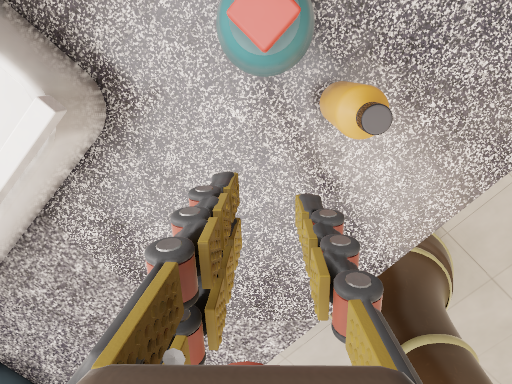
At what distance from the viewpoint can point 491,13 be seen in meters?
0.39

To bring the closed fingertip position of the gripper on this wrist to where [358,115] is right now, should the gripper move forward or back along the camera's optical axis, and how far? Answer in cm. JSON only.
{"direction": "forward", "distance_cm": 12.4}

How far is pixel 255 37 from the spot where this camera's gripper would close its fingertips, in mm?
216

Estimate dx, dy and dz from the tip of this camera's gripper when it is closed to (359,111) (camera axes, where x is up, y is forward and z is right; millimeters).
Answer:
(85, 124, 83)

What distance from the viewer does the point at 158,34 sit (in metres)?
0.41

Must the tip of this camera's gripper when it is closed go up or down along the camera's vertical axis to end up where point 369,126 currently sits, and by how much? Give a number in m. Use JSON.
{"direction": "up", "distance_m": 0.071}

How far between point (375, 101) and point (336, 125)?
0.04 metres

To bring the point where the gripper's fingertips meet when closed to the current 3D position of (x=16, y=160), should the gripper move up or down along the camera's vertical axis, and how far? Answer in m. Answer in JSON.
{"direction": "up", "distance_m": 0.045}

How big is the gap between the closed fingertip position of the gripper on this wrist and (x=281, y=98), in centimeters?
29.8

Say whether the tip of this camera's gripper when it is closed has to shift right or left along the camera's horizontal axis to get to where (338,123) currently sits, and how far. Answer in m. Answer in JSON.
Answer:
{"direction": "right", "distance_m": 0.073}

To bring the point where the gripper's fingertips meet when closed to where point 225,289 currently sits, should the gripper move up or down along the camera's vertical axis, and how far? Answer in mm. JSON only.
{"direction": "down", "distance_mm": 24}

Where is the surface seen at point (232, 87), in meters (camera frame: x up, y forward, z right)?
(0.132, 0.431, -0.030)

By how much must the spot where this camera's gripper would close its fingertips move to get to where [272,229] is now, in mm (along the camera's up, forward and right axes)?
(-38, 326, 18)

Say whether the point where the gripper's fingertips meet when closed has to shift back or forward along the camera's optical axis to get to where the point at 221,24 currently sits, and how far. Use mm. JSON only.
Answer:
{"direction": "forward", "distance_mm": 188}

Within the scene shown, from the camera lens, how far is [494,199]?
1.37 meters

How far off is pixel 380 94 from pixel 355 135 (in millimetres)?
42

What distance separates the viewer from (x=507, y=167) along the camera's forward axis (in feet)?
1.48

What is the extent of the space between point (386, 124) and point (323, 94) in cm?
14.8

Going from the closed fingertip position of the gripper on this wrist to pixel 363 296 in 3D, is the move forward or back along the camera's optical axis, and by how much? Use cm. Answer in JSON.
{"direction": "back", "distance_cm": 6.9}

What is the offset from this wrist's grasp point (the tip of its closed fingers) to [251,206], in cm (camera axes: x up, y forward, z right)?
(-0.4, 31.6, -1.2)
